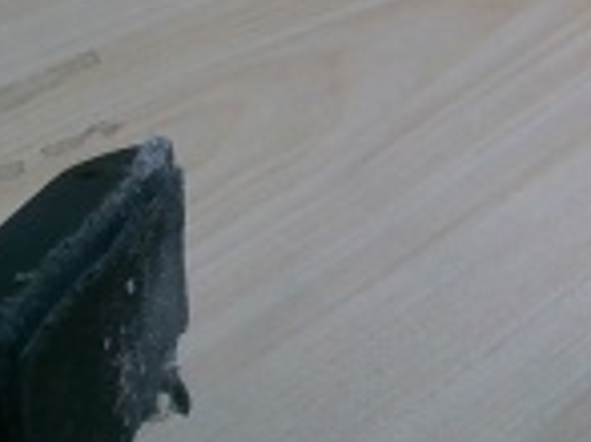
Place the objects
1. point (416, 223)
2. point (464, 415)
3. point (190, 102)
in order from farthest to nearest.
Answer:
point (190, 102) → point (416, 223) → point (464, 415)

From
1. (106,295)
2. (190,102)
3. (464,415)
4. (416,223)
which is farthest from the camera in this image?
(190,102)

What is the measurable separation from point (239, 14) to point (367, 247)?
0.090 m

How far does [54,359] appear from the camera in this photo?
0.073m

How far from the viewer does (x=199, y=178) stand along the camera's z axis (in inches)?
8.55

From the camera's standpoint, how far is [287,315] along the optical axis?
0.192 meters

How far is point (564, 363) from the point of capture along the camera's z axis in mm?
178

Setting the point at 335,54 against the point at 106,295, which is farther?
the point at 335,54

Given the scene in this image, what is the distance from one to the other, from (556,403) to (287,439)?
0.054 meters

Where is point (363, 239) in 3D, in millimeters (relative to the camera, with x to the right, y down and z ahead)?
(16, 4, 202)

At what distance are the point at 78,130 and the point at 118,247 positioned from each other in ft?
0.509

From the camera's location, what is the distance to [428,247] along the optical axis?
0.653 ft

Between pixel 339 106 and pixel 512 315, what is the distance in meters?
0.074

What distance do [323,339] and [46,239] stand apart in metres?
0.115

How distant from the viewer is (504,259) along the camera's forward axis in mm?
195

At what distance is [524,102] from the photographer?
223 mm

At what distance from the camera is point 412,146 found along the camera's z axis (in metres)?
0.218

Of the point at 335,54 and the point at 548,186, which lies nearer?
the point at 548,186

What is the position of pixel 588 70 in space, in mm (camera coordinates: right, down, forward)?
(80, -41, 228)

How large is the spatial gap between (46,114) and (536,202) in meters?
0.126

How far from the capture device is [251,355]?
0.614 ft

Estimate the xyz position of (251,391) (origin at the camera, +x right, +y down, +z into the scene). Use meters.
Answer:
(-0.008, 0.034, 0.182)

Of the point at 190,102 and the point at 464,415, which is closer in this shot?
the point at 464,415
